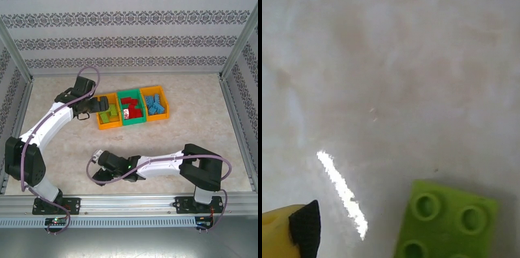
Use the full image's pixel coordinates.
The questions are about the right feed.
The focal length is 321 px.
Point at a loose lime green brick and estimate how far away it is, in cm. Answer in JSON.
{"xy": [446, 243], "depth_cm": 11.1}
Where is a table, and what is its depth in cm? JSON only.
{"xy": [422, 23], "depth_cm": 15.3}
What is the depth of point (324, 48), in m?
0.157
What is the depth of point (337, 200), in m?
0.138
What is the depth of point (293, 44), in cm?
16.0
